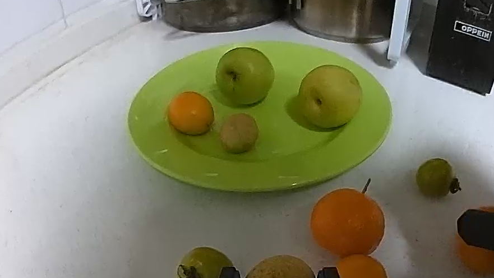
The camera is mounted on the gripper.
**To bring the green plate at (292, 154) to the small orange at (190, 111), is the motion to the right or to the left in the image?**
Left

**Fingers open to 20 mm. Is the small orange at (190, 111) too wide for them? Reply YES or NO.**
YES

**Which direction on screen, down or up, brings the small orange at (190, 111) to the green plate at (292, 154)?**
Down

